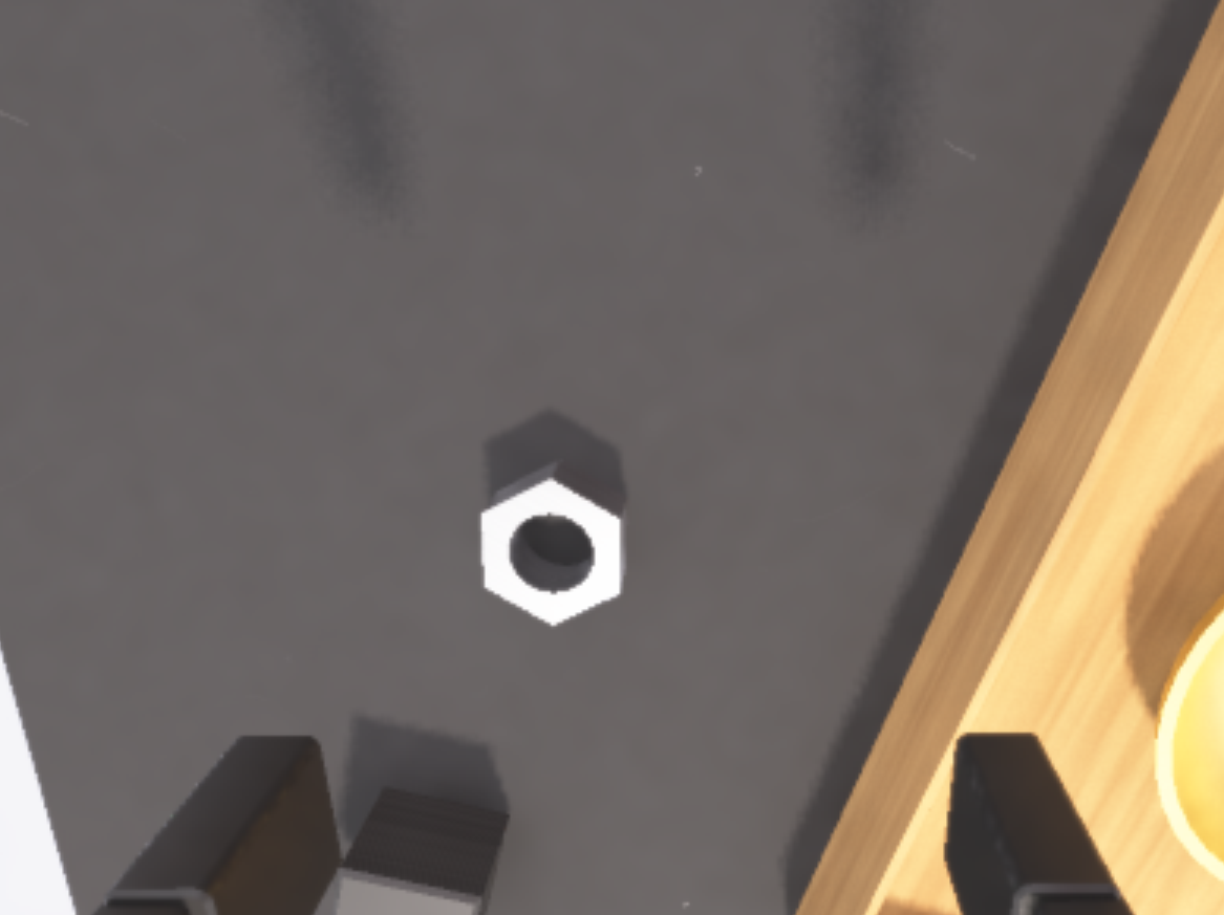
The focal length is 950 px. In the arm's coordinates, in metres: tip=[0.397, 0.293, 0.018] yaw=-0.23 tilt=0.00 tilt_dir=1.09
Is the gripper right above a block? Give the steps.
Block: pixel (413, 894)
Spot straight below the gripper: (678, 523)
Error right in the image ~ -0.053 m
Error up in the image ~ -0.069 m
Image right, in the arm's axes = (cos(yaw), sin(yaw)) = (cos(-0.23), sin(-0.23)) = (0.974, -0.228)
Image up, in the arm's axes = (-sin(yaw), cos(yaw)) = (0.228, 0.974)
Move = error right * image right + error up * image up = -0.053 * (0.974, -0.228) + (-0.069) * (0.228, 0.974) = (-0.067, -0.055) m
Goal = tip + move = (0.397, 0.293) + (-0.067, -0.055) = (0.330, 0.238) m
Distance to move = sqrt((-0.067)**2 + (-0.055)**2) = 0.087 m
Lined up (within 0.02 m)? 0.087 >= 0.02, so no
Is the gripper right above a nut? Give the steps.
Nut: pixel (545, 576)
Spot straight below the gripper: (678, 523)
Error right in the image ~ -0.027 m
Error up in the image ~ -0.009 m
Image right, in the arm's axes = (cos(yaw), sin(yaw)) = (cos(-0.23), sin(-0.23)) = (0.974, -0.228)
Image up, in the arm's axes = (-sin(yaw), cos(yaw)) = (0.228, 0.974)
Move = error right * image right + error up * image up = -0.027 * (0.974, -0.228) + (-0.009) * (0.228, 0.974) = (-0.028, -0.003) m
Goal = tip + move = (0.397, 0.293) + (-0.028, -0.003) = (0.369, 0.290) m
Distance to move = sqrt((-0.028)**2 + (-0.003)**2) = 0.028 m
Lined up (within 0.02 m)? 0.028 >= 0.02, so no
